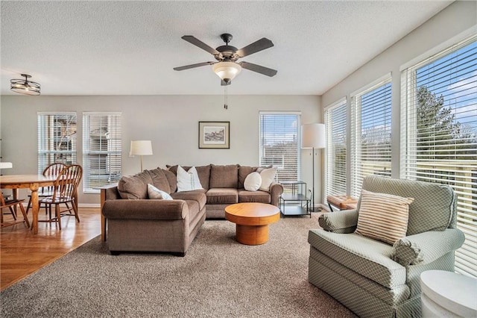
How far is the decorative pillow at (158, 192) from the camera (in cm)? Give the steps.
Opposite edges: (146, 185), (172, 199)
Real size ≈ 36.8 cm
Size in pixels = sqrt((172 - 146)^2 + (199 - 185)^2) = 30 px
Focal length ≈ 220 px
Distance from the camera = focal length * real size / size in pixels = 220 * 36.8 / 30 = 269.9 cm
